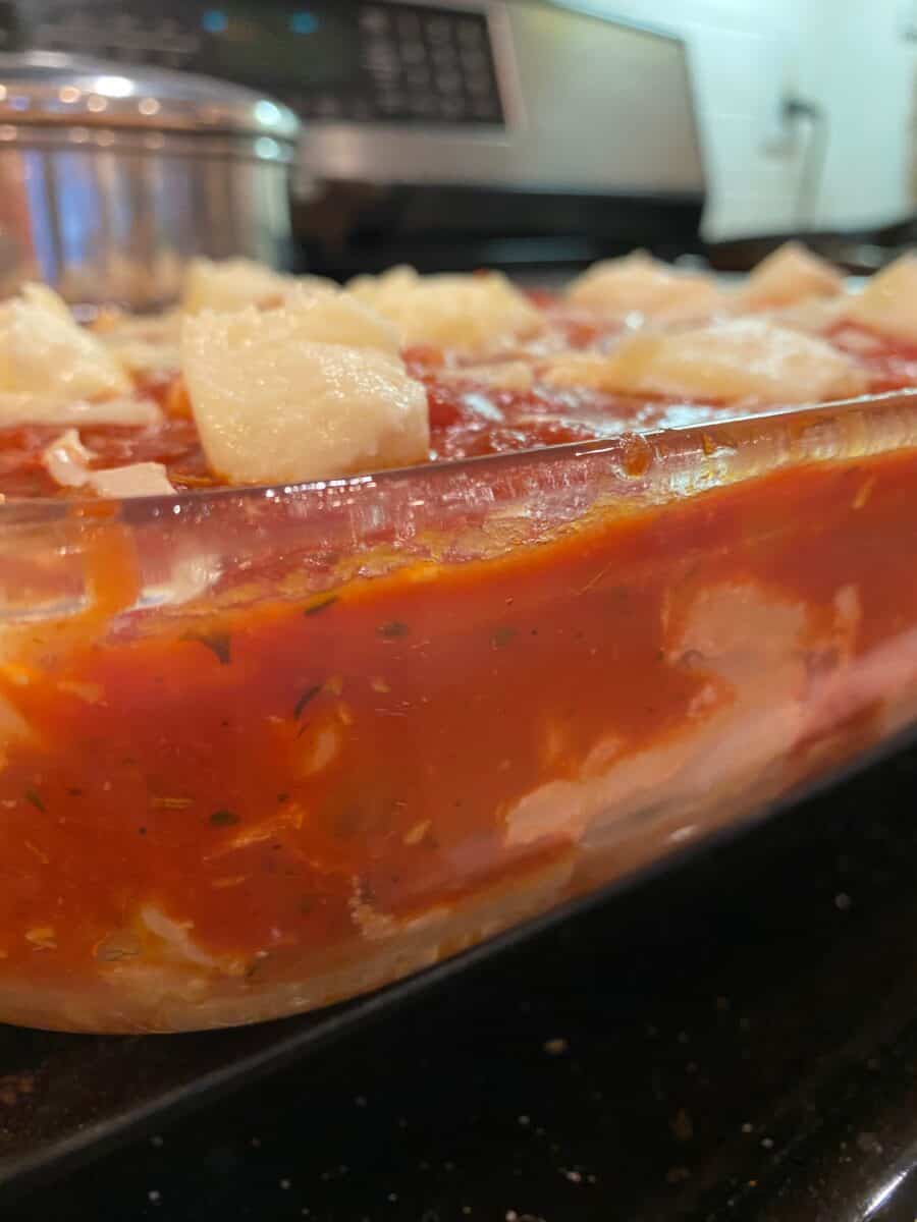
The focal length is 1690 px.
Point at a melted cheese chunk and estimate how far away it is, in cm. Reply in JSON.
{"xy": [717, 366], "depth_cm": 23.0}
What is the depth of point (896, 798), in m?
0.249
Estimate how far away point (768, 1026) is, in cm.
20.3
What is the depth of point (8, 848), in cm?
17.1
